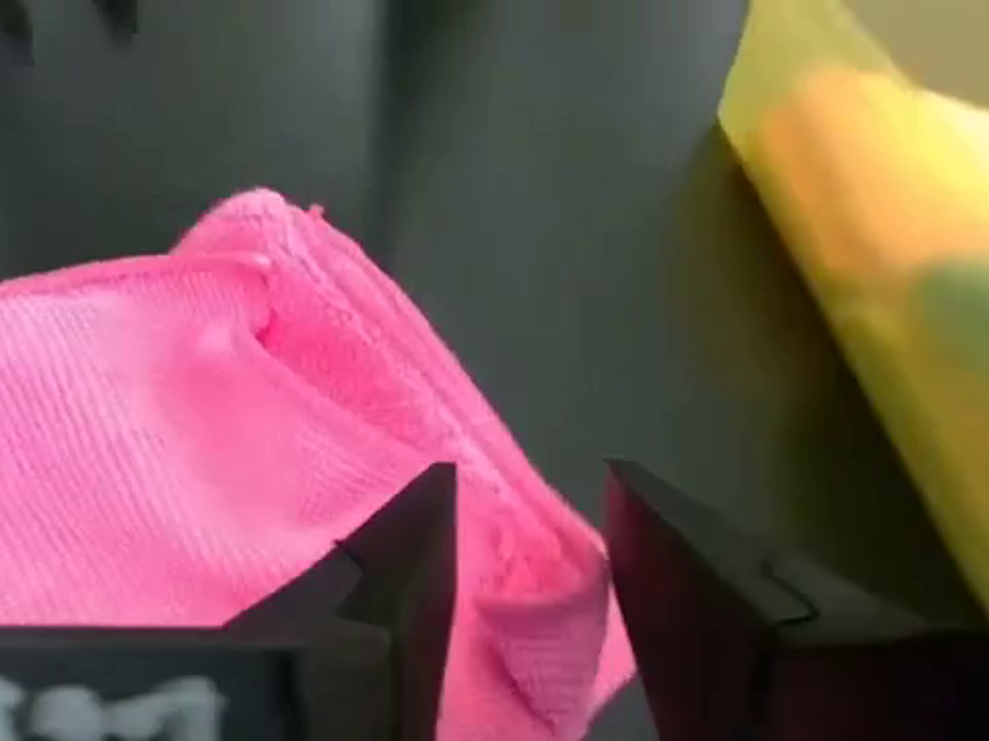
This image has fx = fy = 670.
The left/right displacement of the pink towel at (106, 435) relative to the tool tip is eight centimetres left.
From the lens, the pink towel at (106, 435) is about thirteen centimetres away.
